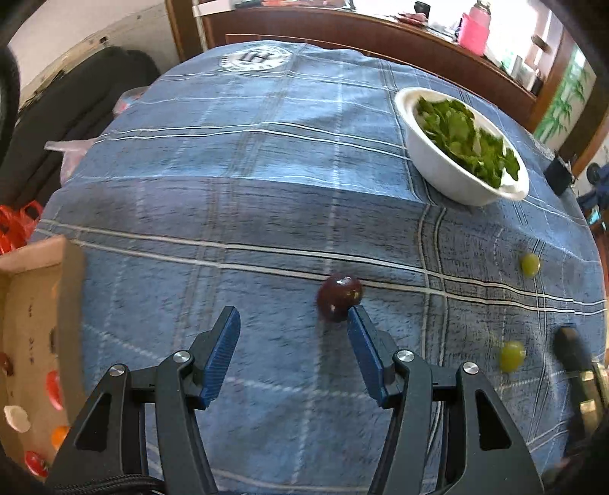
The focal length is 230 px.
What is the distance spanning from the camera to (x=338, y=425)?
0.353 ft

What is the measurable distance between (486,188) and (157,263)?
24.7cm

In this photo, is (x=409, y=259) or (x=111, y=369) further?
(x=409, y=259)

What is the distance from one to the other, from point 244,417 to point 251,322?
0.198 feet

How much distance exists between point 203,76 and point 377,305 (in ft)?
1.295

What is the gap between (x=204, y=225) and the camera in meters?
0.165

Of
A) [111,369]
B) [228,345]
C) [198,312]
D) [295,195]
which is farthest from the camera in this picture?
[295,195]

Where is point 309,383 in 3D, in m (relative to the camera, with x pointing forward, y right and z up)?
(0.120, 0.009, -0.077)

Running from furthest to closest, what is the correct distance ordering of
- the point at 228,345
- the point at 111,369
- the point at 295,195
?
1. the point at 295,195
2. the point at 228,345
3. the point at 111,369

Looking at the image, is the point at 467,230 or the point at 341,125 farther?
the point at 341,125

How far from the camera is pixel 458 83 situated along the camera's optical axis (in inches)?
14.95

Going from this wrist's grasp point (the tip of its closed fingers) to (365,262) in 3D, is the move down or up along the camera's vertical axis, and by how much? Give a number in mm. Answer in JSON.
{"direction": "up", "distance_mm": 26}

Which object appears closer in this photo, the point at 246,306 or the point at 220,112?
the point at 246,306

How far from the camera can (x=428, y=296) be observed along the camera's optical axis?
0.458 ft

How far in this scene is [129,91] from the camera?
0.526 metres

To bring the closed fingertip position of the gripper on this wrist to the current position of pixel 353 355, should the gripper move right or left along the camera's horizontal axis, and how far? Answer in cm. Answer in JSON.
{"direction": "right", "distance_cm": 3.6}

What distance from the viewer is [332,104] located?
0.237 metres

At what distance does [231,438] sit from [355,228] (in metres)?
0.162

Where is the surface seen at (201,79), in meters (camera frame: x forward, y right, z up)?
(0.276, -0.144, 0.268)

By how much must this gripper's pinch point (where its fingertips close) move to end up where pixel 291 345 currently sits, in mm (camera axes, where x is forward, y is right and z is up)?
(0, -1, -22)

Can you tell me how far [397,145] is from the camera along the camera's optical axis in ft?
0.677

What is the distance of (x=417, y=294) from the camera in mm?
140

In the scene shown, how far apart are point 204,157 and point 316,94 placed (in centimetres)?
16.4

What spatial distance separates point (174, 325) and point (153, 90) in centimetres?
37.9

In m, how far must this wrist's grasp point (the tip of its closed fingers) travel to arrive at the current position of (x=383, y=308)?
0.058

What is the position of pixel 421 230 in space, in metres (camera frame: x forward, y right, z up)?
(0.160, 0.098, 0.015)

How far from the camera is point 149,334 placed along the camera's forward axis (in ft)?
0.427
